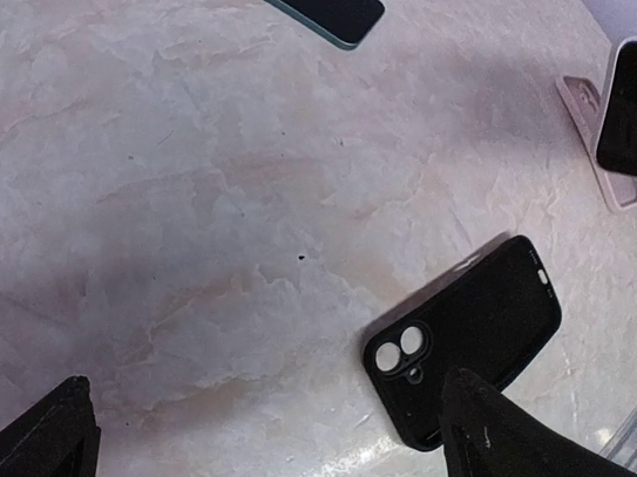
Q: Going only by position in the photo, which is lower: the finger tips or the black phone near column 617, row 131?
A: the finger tips
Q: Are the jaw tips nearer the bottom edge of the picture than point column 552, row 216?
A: yes
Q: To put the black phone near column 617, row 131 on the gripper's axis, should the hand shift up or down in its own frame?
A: up
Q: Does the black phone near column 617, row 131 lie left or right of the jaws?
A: right
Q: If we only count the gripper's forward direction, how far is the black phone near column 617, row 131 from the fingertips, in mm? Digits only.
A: 84
